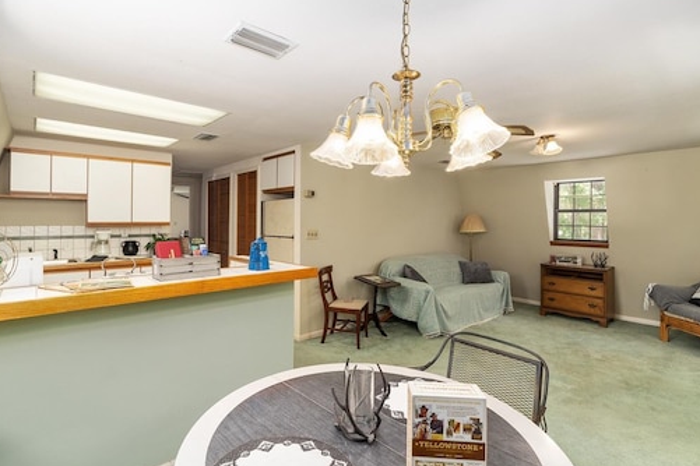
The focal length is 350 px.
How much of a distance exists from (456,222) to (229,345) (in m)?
5.42

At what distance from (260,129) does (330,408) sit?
115 inches

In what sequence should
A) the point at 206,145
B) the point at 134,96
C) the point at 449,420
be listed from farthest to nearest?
the point at 206,145 → the point at 134,96 → the point at 449,420

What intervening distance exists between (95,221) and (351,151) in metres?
4.07

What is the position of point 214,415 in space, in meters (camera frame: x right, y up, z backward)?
(-0.49, -0.65, -1.28)

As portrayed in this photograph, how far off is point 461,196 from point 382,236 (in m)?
2.41

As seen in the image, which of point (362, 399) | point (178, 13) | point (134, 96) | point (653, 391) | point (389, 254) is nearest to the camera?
point (362, 399)

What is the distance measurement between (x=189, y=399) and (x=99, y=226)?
11.1 ft

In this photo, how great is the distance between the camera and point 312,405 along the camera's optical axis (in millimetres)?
1379

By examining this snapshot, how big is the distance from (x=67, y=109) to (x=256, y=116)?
5.24 feet

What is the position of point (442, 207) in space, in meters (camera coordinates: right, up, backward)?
(1.63, 0.50, -6.55)

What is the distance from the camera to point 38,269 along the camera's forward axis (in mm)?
1817

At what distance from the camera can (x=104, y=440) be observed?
6.04ft

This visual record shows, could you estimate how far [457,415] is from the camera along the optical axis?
37.3 inches

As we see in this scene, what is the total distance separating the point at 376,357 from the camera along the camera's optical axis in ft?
12.6

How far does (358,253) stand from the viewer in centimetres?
506

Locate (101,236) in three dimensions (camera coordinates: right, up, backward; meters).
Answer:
(-3.20, -0.04, -4.33)

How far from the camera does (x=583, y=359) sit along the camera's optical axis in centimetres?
402

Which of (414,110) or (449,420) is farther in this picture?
(414,110)

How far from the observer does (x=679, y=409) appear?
302 cm

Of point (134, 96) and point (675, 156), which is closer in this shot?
point (134, 96)

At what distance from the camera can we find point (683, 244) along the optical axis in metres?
5.01

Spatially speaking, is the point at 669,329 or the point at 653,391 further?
the point at 669,329
